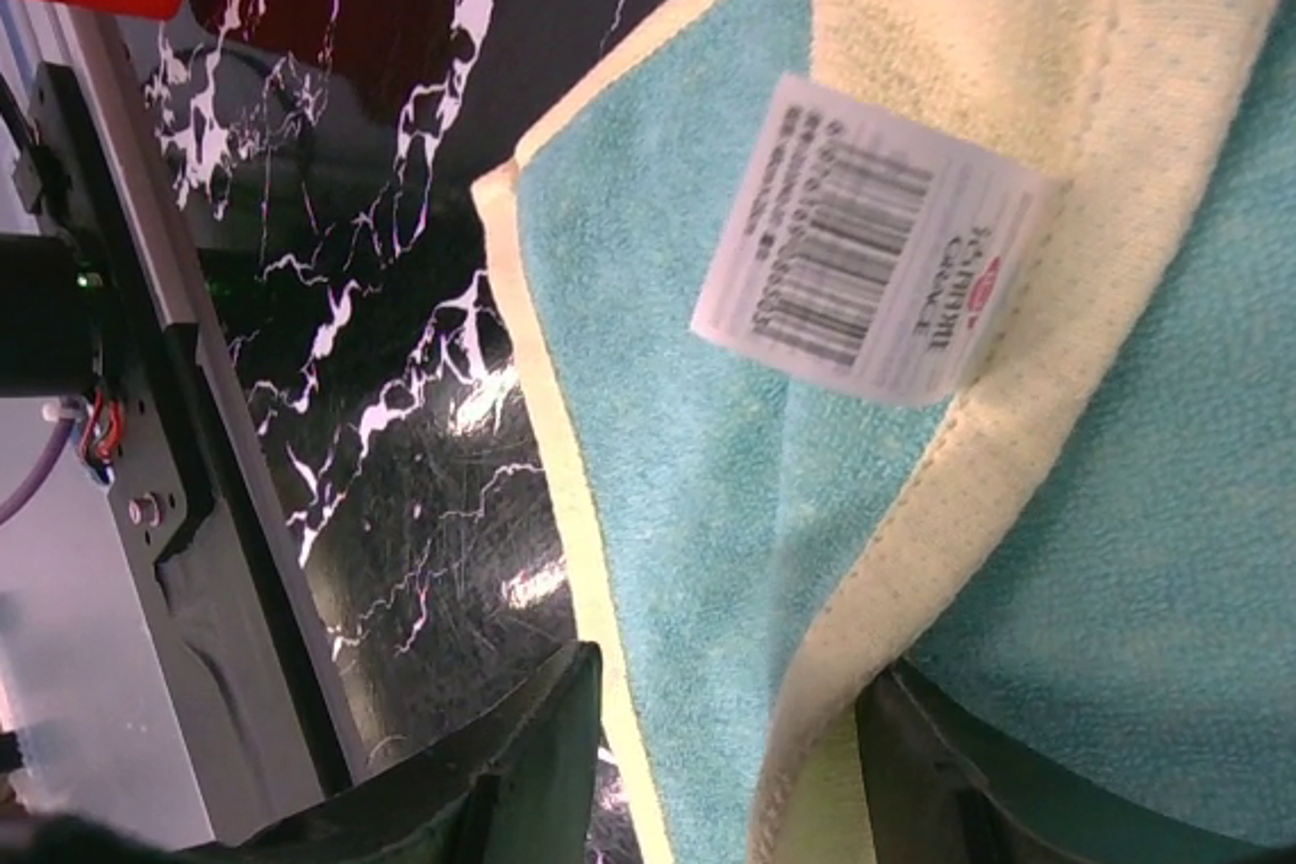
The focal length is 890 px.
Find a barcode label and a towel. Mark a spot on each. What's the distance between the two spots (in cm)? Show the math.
Barcode label: pixel (860, 271), depth ≈ 10.8 cm
Towel: pixel (776, 533), depth ≈ 15.8 cm
Offset across the image ≈ 3.2 cm
Depth offset = 15.8 − 10.8 = 5.0 cm
Straight-line distance = √(offset across the image² + depth offset²) = √(3.2² + 5.0²) = 5.9 cm
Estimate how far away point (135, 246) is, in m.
0.340
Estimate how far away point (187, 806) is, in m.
0.414
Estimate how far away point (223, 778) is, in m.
0.376
